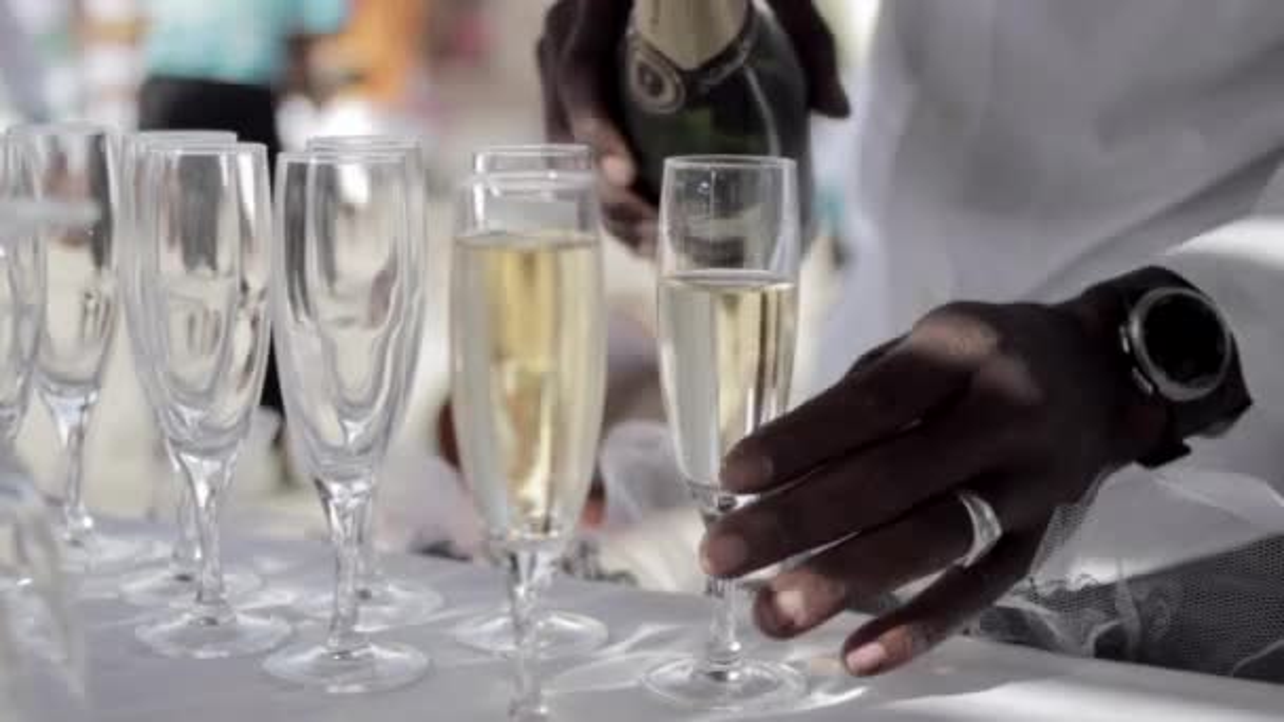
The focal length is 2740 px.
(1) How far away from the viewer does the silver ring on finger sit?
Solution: 91.0 cm
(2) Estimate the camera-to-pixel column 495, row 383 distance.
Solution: 79.0 cm
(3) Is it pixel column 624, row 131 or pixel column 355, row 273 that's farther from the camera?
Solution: Pixel column 624, row 131
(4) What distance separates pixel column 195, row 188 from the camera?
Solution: 87.6 cm
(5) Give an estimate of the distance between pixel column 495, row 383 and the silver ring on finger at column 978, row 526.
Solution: 20.2 cm
